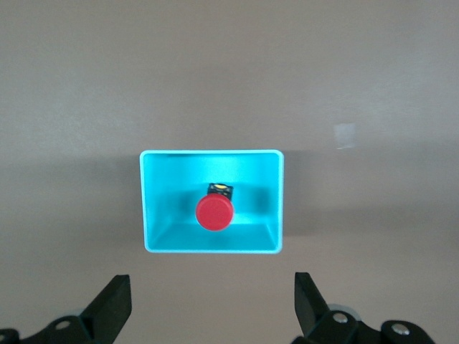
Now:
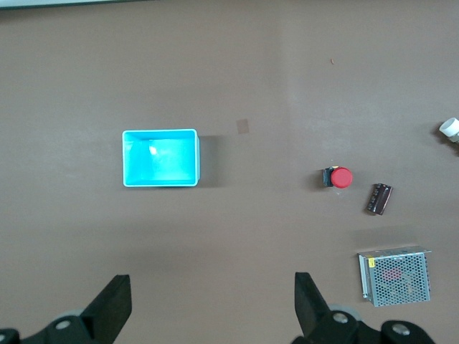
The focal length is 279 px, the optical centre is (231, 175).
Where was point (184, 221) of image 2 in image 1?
[243, 288]
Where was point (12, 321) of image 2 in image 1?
out of view
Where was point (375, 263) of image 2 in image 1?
out of view
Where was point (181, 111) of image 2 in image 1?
[240, 107]
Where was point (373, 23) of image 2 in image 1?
out of view
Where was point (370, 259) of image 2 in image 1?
out of view
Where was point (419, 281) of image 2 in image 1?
out of view
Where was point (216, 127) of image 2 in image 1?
[300, 137]
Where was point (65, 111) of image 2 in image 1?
[31, 104]
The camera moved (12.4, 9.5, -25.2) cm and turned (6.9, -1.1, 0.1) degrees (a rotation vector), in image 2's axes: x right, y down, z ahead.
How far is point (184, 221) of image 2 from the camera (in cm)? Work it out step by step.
Same point in image 1: (243, 288)
Lens distortion: small
Corrected for the turn = (243, 288) rotated by (-6.9, 1.1, -0.1) degrees = (249, 329)
Shift in y = 329 - 221 = 108 px
Pixels from centre = 329 - 175 = 154 px
Depth = (focal length * move down - pixels from centre * move ahead) / shift = (279 * 9.5 - 154 * (-25.2)) / 108 = (2650.5 - (-3880.8)) / 108 = 6531.3 / 108 = 60.5 cm
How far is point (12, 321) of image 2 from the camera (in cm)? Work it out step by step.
Same point in image 1: out of view, so can't triangulate
Depth by eye: about 62.1 cm
